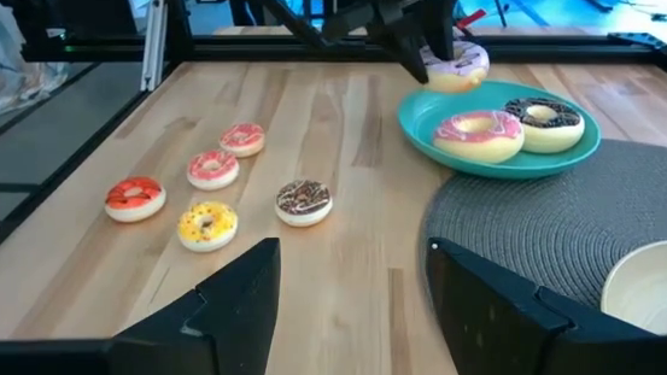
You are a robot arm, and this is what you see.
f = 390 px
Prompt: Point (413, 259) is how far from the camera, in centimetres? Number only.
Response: 30.1

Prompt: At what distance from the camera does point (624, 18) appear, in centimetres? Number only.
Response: 338.4

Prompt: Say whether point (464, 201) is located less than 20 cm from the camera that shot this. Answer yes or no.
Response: no

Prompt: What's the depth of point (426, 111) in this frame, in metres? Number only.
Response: 0.465

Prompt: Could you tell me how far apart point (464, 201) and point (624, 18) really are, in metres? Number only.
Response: 4.105

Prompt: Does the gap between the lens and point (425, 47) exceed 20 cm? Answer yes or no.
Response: yes

